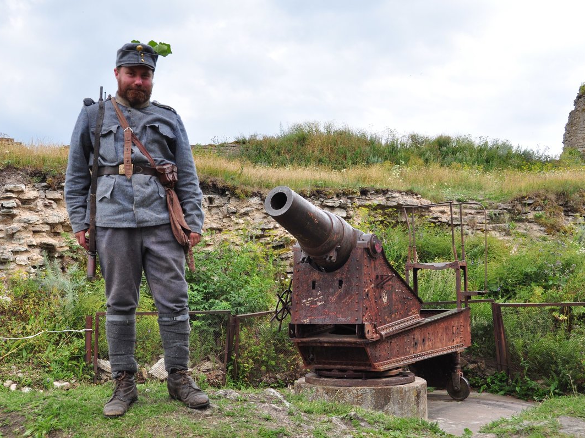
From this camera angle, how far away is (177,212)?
356 centimetres

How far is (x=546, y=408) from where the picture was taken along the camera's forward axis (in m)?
5.37

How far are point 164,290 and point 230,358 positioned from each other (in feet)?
10.9

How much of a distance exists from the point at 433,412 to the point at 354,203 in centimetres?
617

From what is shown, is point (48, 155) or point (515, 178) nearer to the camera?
point (48, 155)

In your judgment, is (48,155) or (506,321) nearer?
(506,321)

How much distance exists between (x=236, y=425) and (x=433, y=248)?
8.00 meters

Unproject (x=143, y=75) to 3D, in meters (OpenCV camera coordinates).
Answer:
(-0.93, -0.90, 3.60)

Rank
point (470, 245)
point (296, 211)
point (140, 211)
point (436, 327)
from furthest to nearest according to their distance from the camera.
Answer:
1. point (470, 245)
2. point (436, 327)
3. point (296, 211)
4. point (140, 211)

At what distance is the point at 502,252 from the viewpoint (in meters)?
10.9

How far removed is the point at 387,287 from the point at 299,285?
0.81 m

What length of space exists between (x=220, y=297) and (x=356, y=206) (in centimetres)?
493

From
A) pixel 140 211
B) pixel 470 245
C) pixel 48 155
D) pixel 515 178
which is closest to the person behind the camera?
pixel 140 211

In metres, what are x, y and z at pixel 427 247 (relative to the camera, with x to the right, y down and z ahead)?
(2.51, 0.52, 10.80)

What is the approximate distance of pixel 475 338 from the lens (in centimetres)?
791

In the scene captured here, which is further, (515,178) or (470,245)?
(515,178)

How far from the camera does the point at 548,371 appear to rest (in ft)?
23.0

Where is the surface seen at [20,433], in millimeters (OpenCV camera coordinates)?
(-1481, 1172, 3105)

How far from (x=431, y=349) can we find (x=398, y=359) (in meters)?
0.69

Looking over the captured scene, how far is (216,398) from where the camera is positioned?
3.89 metres

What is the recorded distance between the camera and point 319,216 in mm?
4663

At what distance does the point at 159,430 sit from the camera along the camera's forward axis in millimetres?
3128

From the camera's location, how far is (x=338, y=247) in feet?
16.3
